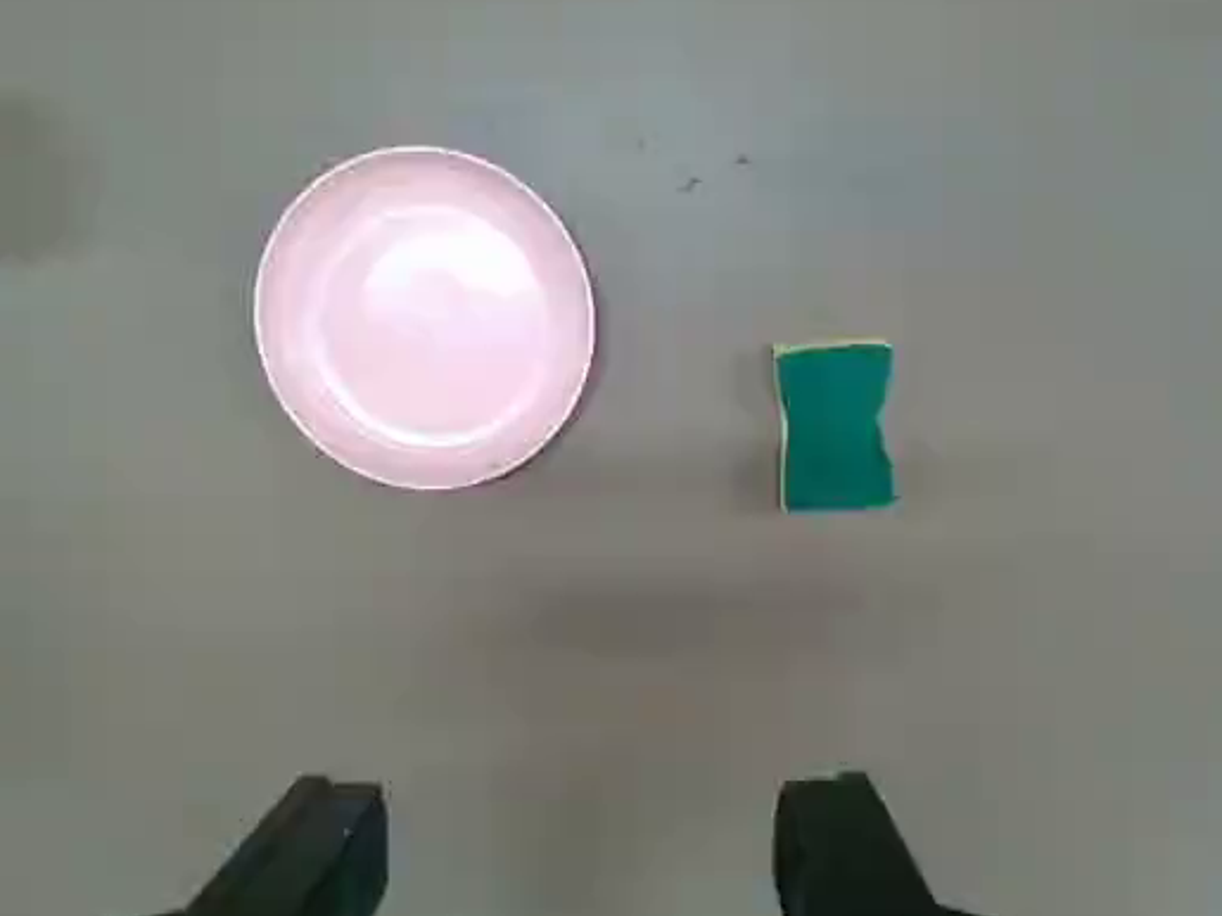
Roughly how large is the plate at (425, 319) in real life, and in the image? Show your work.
True size ≈ 20.0 cm
Opposite edges: (300, 195), (549, 443)
Size in the image = sqrt((549 - 300)^2 + (443 - 195)^2) = 351 px
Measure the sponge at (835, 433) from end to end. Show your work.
True size ≈ 10.4 cm
Opposite edges: (832, 342), (839, 511)
Size in the image = sqrt((839 - 832)^2 + (511 - 342)^2) = 169 px
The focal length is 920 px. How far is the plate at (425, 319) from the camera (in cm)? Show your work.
Distance from the camera = focal length * true size / size in the image = 920 * 20.0 / 351 = 52.4 cm
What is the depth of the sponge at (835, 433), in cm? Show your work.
Distance from the camera = focal length * true size / size in the image = 920 * 10.4 / 169 = 56.6 cm
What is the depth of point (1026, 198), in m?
0.551
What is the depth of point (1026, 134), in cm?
54.2
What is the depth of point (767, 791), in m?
0.635
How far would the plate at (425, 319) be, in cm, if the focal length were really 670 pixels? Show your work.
Distance from the camera = focal length * true size / size in the image = 670 * 20.0 / 351 = 38.2 cm
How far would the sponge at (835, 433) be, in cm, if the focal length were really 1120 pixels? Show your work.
Distance from the camera = focal length * true size / size in the image = 1120 * 10.4 / 169 = 68.9 cm
